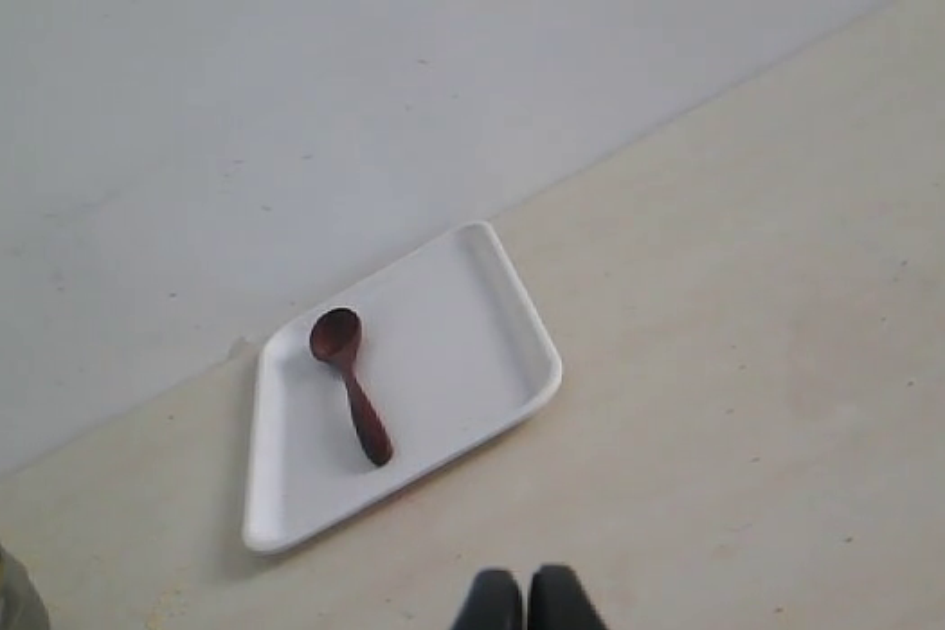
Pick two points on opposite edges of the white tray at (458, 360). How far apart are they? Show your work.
Actual span ≈ 19.5 cm
Edges: (251, 456), (530, 302)
Apparent span = √((530 - 251)² + (456 - 302)²) = 319 px
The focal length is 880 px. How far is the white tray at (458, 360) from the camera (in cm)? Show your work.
Depth = focal length · actual span / apparent span = 880 · 19.5 / 319 = 53.8 cm
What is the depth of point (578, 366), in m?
0.478
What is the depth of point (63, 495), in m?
0.649
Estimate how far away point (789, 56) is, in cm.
64.2
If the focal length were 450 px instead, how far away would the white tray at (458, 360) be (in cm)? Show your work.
Depth = focal length · actual span / apparent span = 450 · 19.5 / 319 = 27.5 cm
